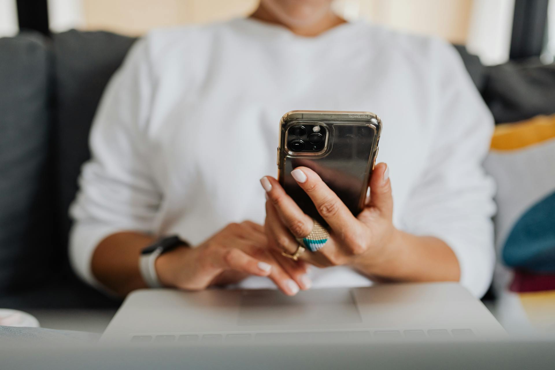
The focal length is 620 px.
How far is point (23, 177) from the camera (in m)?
0.853
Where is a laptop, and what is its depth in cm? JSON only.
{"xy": [303, 315], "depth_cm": 53.4}
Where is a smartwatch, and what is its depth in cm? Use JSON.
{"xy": [153, 255], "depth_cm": 64.8}
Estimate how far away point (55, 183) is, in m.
0.911
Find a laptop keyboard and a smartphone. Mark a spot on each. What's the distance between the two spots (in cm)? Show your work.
Laptop keyboard: pixel (313, 334), depth: about 50.7 cm
Smartphone: pixel (329, 153), depth: about 47.6 cm
Difference across the image: about 14.6 cm
Depth difference = 50.7 - 47.6 = 3.1 cm
Distance = sqrt(difference across the image^2 + depth difference^2) = sqrt(14.6^2 + 3.1^2) = 14.9 cm
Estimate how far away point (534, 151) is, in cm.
79.9
